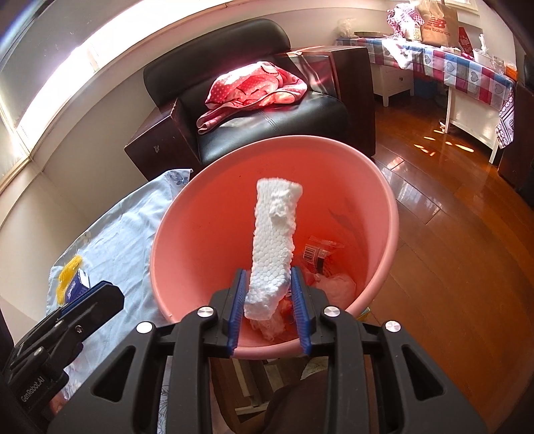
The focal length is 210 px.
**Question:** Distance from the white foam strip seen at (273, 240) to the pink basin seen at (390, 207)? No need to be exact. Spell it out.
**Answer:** Eight centimetres.

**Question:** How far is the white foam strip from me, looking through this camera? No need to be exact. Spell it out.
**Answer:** Thirteen centimetres.

